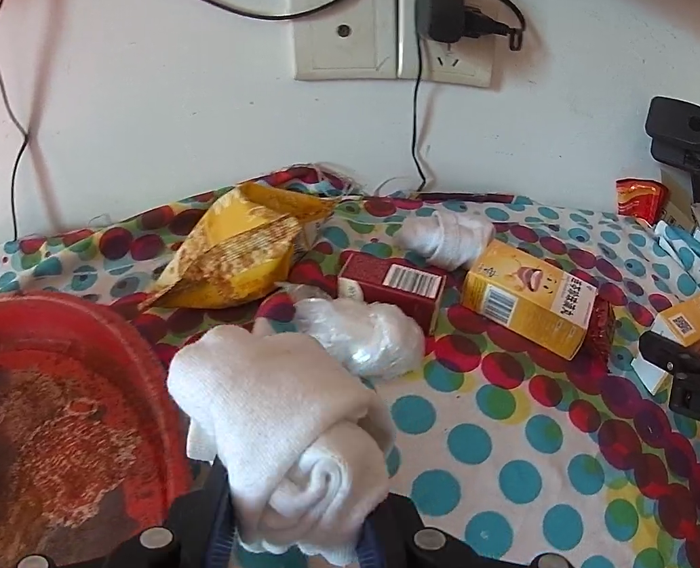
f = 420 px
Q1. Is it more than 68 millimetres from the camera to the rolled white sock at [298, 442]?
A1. Yes.

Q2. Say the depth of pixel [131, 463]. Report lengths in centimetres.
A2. Around 17.5 centimetres.

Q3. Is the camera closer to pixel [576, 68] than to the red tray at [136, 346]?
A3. No.

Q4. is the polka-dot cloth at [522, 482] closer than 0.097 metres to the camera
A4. No.

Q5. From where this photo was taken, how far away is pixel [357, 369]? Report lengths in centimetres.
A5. Around 21.4 centimetres.

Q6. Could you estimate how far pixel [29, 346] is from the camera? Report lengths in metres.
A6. Around 0.229 metres.

